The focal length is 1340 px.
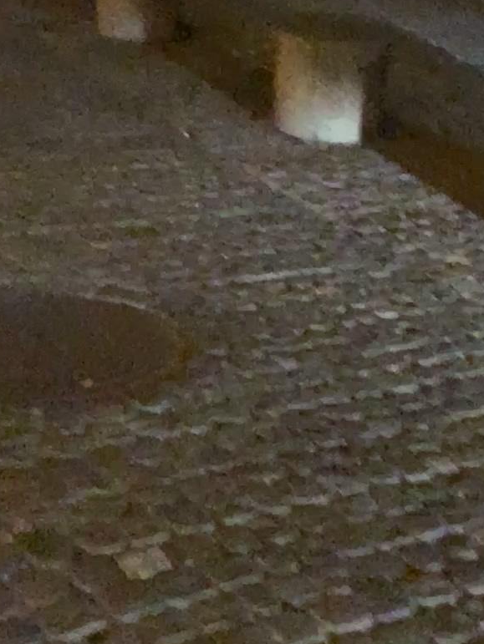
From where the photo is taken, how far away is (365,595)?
8.05 ft

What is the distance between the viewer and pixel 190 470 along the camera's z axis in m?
2.86

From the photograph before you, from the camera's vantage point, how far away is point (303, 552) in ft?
8.48

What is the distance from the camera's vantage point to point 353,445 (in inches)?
119

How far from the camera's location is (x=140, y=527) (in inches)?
104

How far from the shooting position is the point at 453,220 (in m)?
4.73

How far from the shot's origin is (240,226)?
4457 mm

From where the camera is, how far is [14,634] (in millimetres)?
2300

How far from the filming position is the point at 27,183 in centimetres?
474
